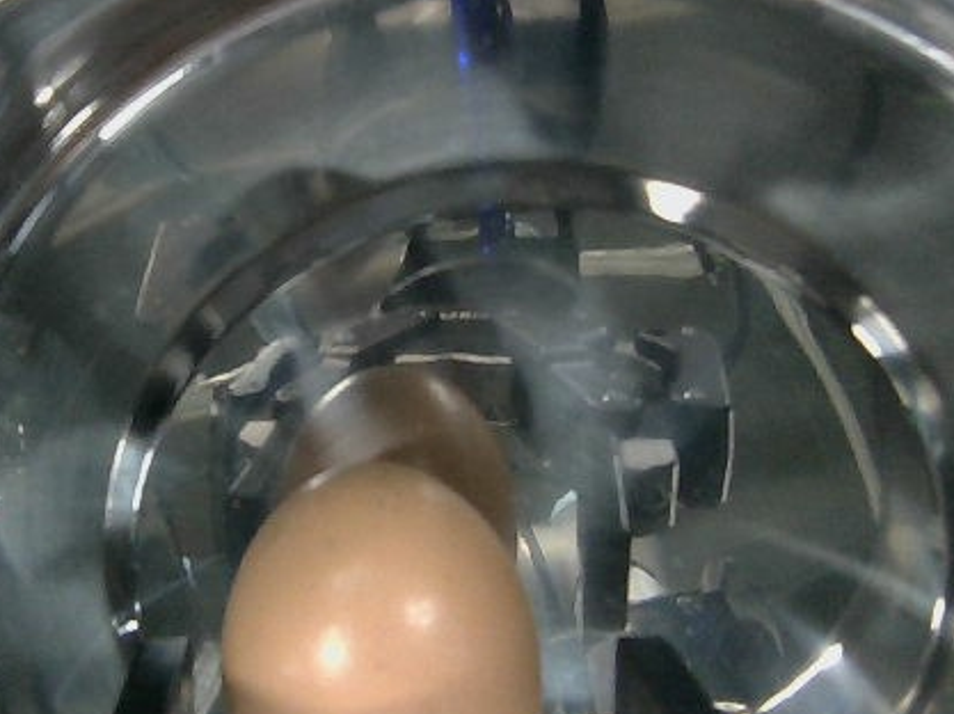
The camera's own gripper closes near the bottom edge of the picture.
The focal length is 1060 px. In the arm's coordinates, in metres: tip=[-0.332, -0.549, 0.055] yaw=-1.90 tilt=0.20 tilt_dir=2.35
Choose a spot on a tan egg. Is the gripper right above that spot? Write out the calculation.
Tan egg: at (378, 662)
Spot straight below the gripper: (403, 617)
Error right in the image ≈ -0.003 m
Error up in the image ≈ 0.027 m (measured parallel to the ground, though from here the point appears below the landing spot)
Image right, in the arm's axes = (cos(yaw), sin(yaw)) = (cos(-1.90), sin(-1.90)) = (-0.323, -0.946)
Image up, in the arm's axes = (-sin(yaw), cos(yaw)) = (0.946, -0.323)
Move = error right * image right + error up * image up = -0.003 * (-0.323, -0.946) + 0.027 * (0.946, -0.323) = (0.027, -0.006) m
New position = tip + move = (-0.332, -0.549) + (0.027, -0.006) = (-0.305, -0.555) m
Length of the move = sqrt(0.027^2 + (-0.006)^2) = 0.028 m
Lined up (within 0.02 m)? 0.028 >= 0.02, so no
